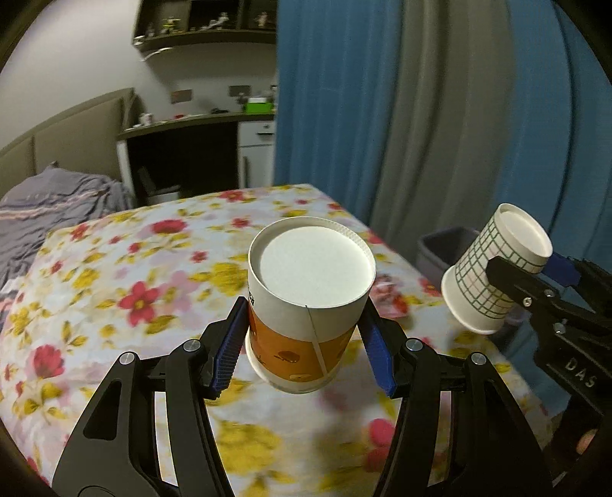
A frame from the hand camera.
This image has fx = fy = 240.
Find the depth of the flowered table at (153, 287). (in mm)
roughly 281 mm
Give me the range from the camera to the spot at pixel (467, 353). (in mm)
roughly 220 mm
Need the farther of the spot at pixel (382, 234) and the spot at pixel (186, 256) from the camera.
the spot at pixel (382, 234)
